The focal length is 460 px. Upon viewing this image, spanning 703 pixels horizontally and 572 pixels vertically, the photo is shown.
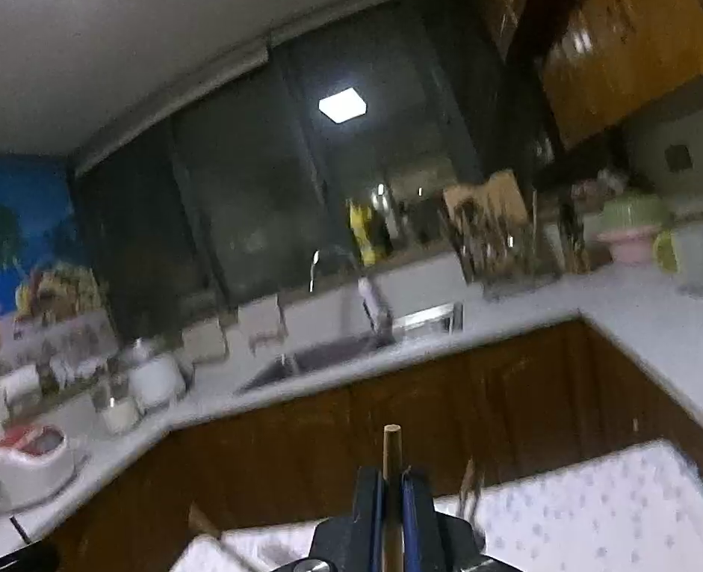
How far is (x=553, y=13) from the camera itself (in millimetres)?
1166

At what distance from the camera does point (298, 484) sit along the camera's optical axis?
4.729ft

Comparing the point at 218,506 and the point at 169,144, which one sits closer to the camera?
the point at 218,506

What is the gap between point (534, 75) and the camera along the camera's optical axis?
1752 millimetres

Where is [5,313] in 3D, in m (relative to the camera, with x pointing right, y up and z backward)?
(-1.555, -0.048, -1.639)

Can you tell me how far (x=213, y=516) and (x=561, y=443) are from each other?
128.3 centimetres

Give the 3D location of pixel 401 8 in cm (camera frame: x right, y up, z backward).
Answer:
(20.0, 130.3, -185.5)

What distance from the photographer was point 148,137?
2226mm

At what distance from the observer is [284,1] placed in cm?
175.0

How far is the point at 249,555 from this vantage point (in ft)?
1.975

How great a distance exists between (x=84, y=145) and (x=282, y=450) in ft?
6.849

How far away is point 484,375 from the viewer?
1.254 meters

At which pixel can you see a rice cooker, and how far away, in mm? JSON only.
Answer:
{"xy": [25, 460], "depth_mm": 981}

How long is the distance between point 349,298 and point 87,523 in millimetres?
1289

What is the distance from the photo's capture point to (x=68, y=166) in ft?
7.517

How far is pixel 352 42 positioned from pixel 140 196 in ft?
4.367

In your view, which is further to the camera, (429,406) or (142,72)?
(142,72)

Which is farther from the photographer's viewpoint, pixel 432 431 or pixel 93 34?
pixel 93 34
